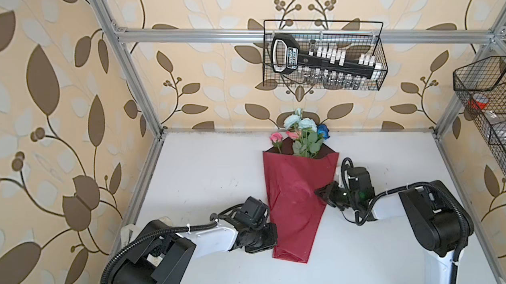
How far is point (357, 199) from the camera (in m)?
0.840
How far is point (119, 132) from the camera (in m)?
0.994
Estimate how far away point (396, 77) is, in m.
1.066
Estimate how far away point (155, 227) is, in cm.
49.9
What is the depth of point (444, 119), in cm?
119.4
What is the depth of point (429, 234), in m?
0.553
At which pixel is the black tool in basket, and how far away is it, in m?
(287, 56), 0.877 m
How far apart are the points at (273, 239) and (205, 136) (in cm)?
59.5
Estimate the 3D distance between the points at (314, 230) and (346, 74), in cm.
49.1
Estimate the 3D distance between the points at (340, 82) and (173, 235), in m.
0.653
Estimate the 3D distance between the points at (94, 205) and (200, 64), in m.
0.568
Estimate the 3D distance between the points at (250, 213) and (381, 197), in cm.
33.4
